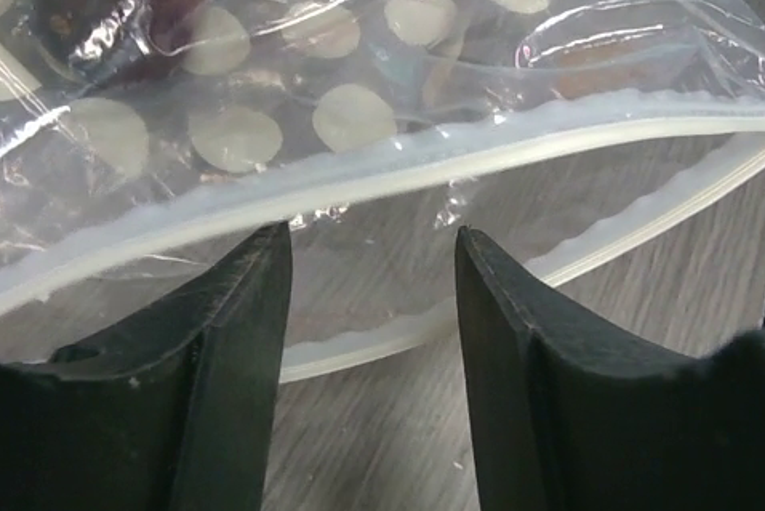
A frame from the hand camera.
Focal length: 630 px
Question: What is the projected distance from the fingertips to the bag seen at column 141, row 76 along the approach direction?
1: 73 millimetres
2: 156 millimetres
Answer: 1

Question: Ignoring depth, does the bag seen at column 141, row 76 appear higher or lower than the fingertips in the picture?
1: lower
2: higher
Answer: 2

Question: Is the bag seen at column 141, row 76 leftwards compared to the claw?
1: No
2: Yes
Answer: 2

